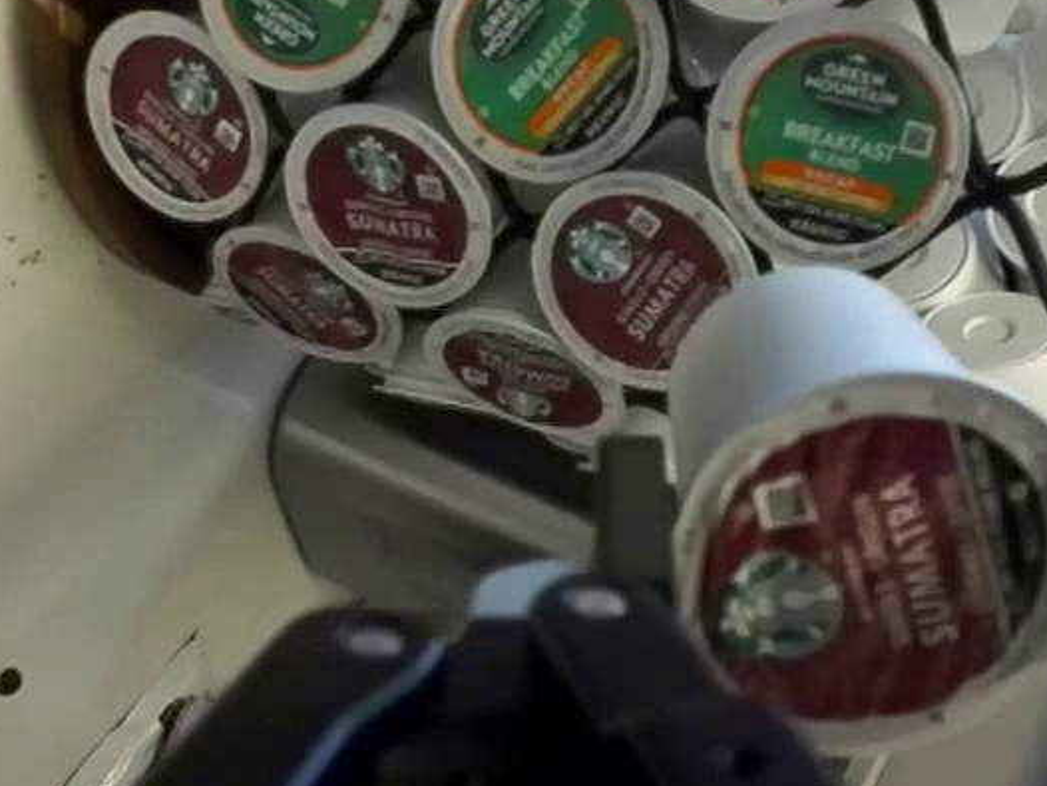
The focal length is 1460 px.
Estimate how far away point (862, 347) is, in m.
0.159
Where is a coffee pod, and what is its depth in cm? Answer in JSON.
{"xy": [878, 540], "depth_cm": 16.1}
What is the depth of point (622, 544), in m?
0.138
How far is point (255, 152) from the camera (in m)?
0.339
